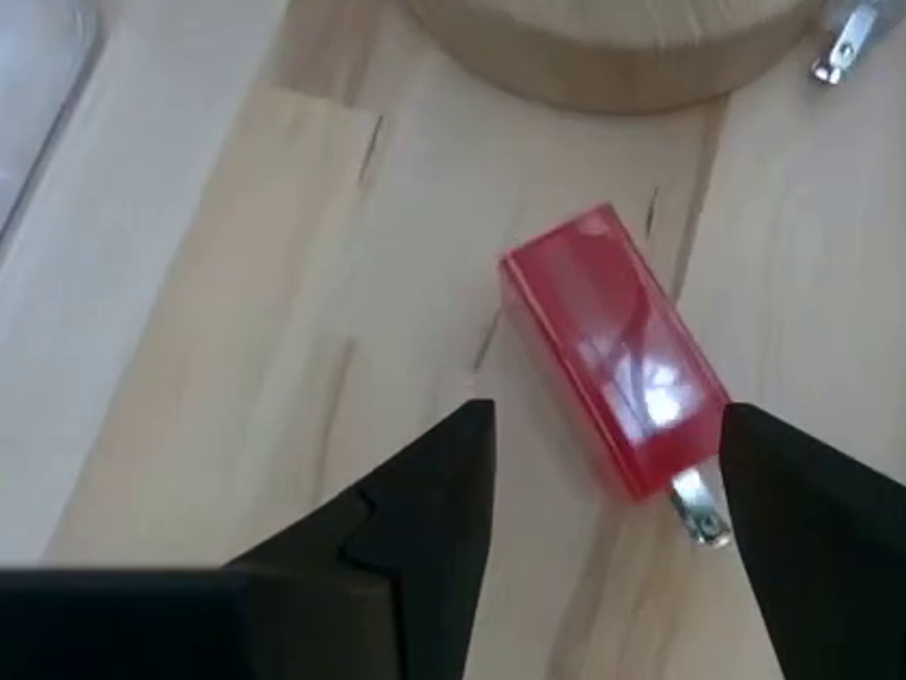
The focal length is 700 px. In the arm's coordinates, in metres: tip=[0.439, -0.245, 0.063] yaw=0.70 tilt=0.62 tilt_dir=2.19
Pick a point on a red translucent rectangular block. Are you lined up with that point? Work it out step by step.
Red translucent rectangular block: pixel (590, 308)
Spot straight below the gripper: (588, 445)
Offset right in the picture ≈ 0.000 m
Offset up in the picture ≈ 0.028 m
Picture right, in the arm's axes = (cos(yaw), sin(yaw)) = (cos(0.70), sin(0.70)) = (0.765, 0.644)
Picture up, in the arm's axes = (-sin(yaw), cos(yaw)) = (-0.644, 0.765)
Move = offset right · picture right + offset up · picture up = 0.000 · (0.765, 0.644) + 0.028 · (-0.644, 0.765) = (-0.018, 0.021) m
Target = tip + move = (0.439, -0.245) + (-0.018, 0.021) = (0.421, -0.224) m
Distance to move = √((-0.018)² + 0.021²) = 0.028 m
Lined up (within 0.02 m)? 0.028 ≥ 0.02, so no
